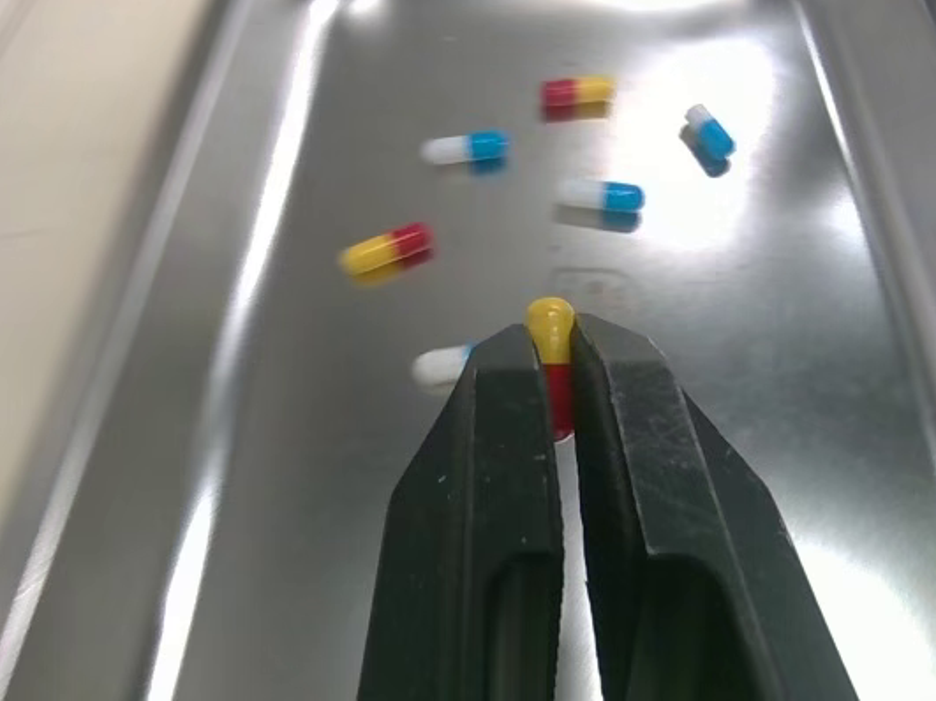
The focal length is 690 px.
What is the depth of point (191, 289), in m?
0.16
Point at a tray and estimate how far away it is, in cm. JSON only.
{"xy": [845, 295], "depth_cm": 16.4}
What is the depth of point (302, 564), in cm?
14.0
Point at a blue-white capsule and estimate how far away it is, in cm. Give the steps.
Position in the image: (480, 145)
Opposite edges: (421, 151), (507, 144)
Apparent size = sqrt((507 - 421)^2 + (151 - 144)^2) = 86 px
True size: about 2.4 cm
Distance = focal length * true size / apparent size = 690 * 2.4 / 86 = 19.3 cm
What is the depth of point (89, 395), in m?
0.14
